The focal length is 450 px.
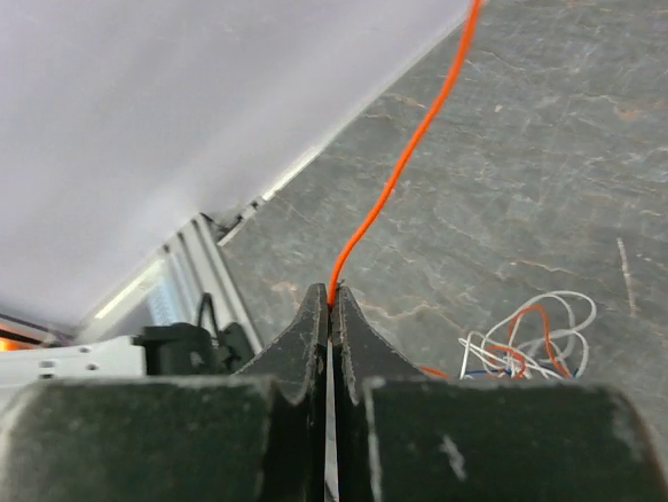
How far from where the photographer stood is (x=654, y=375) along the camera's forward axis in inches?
12.69

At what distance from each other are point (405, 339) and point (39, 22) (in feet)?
1.582

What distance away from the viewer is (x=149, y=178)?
0.607 meters

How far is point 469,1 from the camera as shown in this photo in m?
0.639

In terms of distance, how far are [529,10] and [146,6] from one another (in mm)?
448

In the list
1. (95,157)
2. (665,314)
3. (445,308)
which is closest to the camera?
(665,314)

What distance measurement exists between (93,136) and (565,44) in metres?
0.560

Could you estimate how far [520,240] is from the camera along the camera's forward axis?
0.416 m

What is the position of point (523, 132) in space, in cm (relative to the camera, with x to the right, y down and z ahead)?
(19.9, -12.5, 46.6)

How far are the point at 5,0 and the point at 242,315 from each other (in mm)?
397

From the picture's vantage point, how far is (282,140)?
66.3 centimetres

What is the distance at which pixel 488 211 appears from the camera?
446 millimetres

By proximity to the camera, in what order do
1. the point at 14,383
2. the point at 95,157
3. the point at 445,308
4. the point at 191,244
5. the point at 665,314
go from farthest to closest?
the point at 191,244
the point at 95,157
the point at 445,308
the point at 665,314
the point at 14,383

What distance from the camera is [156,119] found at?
56.0 cm

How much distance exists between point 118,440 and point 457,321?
0.405m

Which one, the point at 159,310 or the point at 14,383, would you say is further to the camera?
the point at 159,310

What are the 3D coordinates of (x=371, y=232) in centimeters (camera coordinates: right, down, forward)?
(4.3, -2.1, 50.7)

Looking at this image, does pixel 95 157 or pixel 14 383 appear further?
pixel 95 157

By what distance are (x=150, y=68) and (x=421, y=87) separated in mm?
331

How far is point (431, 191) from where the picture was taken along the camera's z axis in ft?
1.609

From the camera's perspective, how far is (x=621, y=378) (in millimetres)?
331

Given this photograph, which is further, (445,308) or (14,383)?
(445,308)

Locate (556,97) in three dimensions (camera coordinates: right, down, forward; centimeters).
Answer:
(23.5, -16.1, 46.5)
